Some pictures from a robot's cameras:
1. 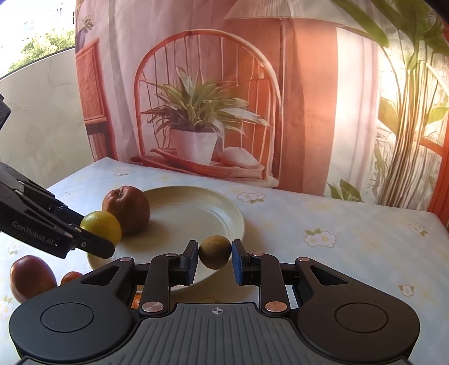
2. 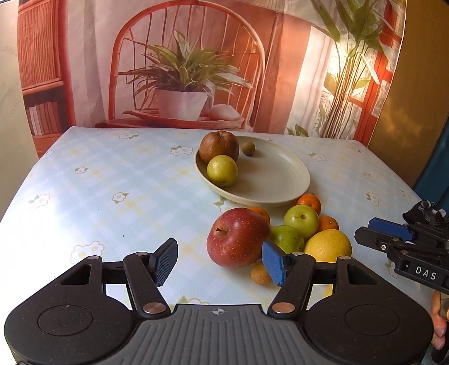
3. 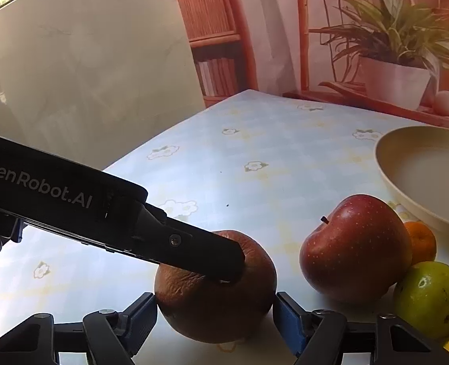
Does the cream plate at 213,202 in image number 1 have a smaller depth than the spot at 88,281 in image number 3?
Nope.

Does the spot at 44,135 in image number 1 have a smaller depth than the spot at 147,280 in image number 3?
Nope.

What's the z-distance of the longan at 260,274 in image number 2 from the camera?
20.5 centimeters.

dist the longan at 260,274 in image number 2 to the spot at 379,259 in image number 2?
20.7 centimeters.

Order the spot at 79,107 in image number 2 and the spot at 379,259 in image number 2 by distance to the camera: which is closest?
The spot at 379,259 in image number 2.

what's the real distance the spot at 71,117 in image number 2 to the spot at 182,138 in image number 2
36.7 centimeters.

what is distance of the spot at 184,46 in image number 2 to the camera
46.2 centimeters.

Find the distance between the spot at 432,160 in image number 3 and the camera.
27.5 centimeters.

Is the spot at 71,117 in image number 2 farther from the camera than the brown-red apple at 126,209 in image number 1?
Yep.

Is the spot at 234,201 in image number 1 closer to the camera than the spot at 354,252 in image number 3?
Nope.

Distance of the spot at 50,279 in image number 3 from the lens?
23.8 centimeters.

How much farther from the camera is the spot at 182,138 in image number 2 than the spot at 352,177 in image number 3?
17.4 centimeters.

